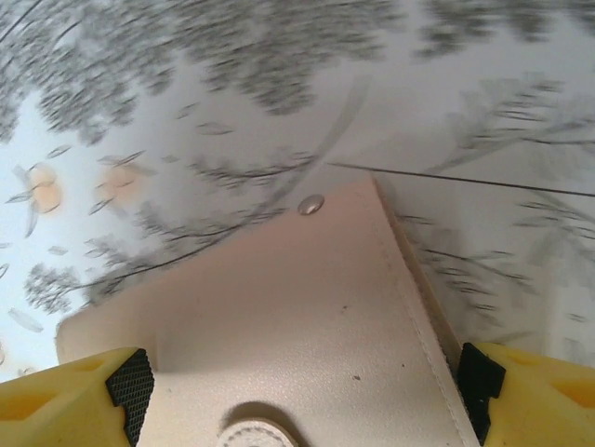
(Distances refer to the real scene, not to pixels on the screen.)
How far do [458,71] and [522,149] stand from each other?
24 mm

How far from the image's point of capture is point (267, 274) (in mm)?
96

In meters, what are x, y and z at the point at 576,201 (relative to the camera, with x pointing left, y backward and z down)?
(-0.065, -0.085, -0.005)

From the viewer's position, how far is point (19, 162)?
116mm

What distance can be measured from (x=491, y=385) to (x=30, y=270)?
0.144 meters

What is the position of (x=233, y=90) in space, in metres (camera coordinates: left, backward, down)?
(0.018, -0.097, -0.035)

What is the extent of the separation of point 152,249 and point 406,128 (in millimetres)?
82

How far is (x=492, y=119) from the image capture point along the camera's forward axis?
0.280 ft

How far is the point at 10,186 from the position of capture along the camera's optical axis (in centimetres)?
11.9

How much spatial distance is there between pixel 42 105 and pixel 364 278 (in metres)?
0.109

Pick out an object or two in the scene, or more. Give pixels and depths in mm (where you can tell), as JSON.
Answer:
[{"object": "round snap", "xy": [249, 436]}, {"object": "card holder", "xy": [280, 318], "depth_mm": 94}]

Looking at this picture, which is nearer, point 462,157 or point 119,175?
point 462,157

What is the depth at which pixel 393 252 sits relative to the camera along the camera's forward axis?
8.6 cm

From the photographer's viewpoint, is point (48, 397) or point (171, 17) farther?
point (171, 17)

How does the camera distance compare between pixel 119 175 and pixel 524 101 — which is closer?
pixel 524 101

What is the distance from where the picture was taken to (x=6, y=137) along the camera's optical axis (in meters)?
0.115

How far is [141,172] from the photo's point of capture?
0.352 feet

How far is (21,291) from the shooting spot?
4.99 inches
